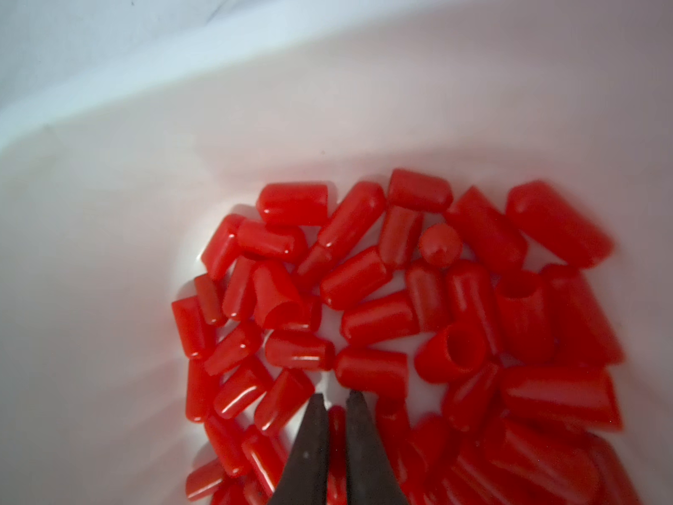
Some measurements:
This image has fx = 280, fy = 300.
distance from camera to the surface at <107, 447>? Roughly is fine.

approximately 9 centimeters

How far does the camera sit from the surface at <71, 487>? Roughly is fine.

approximately 8 centimeters

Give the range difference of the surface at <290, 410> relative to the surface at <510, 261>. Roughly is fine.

approximately 3 centimeters

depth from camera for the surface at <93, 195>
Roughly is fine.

approximately 7 centimeters

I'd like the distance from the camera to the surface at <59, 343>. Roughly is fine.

approximately 8 centimeters

